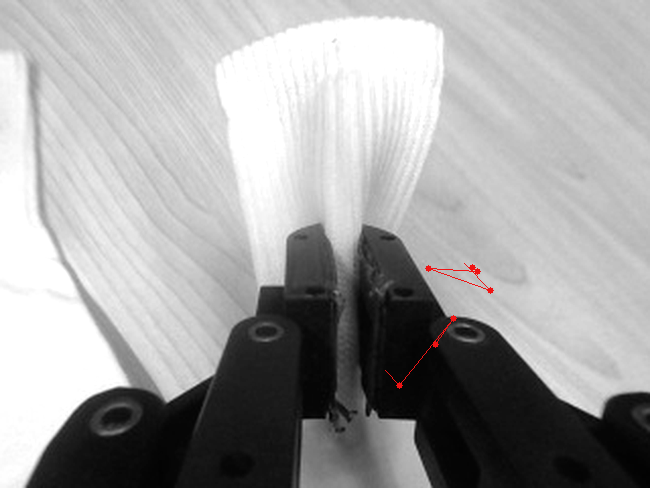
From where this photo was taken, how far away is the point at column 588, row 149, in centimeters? 23.1
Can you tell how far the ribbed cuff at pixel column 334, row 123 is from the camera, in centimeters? 10.2
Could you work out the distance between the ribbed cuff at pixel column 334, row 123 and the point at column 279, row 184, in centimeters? 2.8
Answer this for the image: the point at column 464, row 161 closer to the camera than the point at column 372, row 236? No
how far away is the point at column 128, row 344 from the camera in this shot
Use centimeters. 17.0
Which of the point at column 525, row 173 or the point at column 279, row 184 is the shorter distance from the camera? point at column 279, row 184
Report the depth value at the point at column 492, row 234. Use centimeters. 20.7
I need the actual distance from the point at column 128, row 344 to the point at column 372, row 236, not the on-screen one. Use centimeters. 12.1
